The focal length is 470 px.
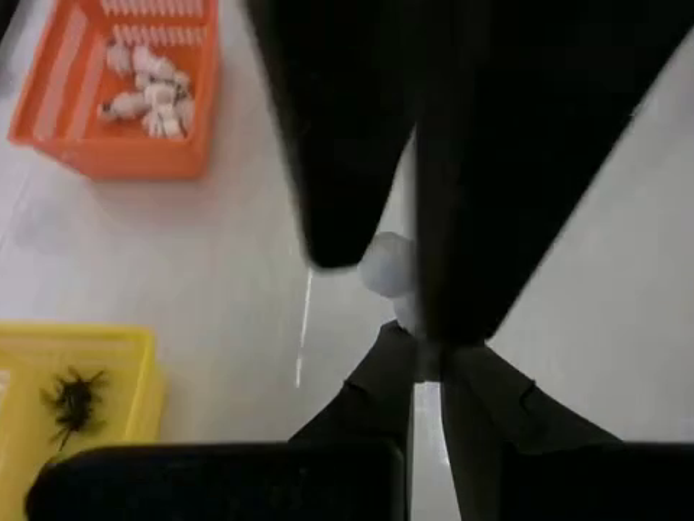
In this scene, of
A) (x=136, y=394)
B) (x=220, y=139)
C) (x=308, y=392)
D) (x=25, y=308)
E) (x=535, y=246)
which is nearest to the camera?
(x=535, y=246)

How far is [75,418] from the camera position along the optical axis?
28.3 cm

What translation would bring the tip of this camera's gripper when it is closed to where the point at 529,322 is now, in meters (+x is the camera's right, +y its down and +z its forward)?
(0.103, 0.021, 0.195)

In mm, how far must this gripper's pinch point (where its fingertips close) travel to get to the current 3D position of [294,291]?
215

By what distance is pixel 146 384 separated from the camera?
9.55 inches

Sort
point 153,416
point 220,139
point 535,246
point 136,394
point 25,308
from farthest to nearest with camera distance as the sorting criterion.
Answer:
point 220,139 → point 25,308 → point 153,416 → point 136,394 → point 535,246

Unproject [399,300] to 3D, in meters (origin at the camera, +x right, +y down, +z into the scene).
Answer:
(0.012, 0.009, 0.107)

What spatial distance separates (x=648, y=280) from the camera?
0.312 meters

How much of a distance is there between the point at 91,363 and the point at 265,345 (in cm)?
10.1

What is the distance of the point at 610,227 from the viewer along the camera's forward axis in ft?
1.081

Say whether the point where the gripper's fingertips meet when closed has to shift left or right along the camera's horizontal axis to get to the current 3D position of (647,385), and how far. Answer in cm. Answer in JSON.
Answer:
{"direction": "right", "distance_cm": 17.4}

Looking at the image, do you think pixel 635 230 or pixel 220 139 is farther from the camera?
pixel 220 139

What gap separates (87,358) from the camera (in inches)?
11.03

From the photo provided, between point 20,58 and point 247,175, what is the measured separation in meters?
0.226

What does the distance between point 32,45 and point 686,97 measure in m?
0.554

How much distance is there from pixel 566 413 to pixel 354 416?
0.099ft

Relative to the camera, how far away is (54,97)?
13.22 inches

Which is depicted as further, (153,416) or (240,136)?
(240,136)

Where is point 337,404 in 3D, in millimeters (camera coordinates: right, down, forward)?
(-1, 21, 70)

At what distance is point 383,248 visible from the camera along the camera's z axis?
0.106 m

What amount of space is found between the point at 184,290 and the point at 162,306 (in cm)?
1.7

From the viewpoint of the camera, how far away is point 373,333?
0.303m

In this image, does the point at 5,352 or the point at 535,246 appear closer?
the point at 535,246

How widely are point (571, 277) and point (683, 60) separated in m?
0.252

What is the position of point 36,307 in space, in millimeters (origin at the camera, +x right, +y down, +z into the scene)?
(-199, 30, 316)

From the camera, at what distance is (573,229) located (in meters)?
0.330

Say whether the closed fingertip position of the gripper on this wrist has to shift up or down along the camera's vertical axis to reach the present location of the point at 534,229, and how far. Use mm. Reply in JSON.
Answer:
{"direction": "up", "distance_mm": 24}
